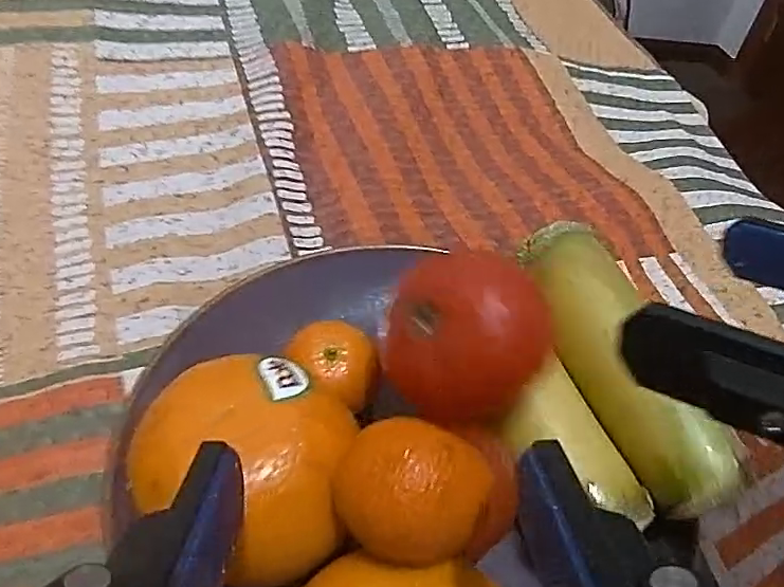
Is the mandarin more than 7.8 cm in width?
(A) No
(B) Yes
Answer: (A) No
Benchmarked against the mandarin, is the striped patchwork cover @ (12,202) farther or closer from the viewer's standpoint?
(A) closer
(B) farther
Answer: (B) farther
To end up at the mandarin, should the striped patchwork cover @ (12,202) be nudged left or right?
(A) right
(B) left
Answer: (A) right
To get the mandarin onto the striped patchwork cover @ (12,202), is the required image direction down or up?
(A) up
(B) down
Answer: (A) up
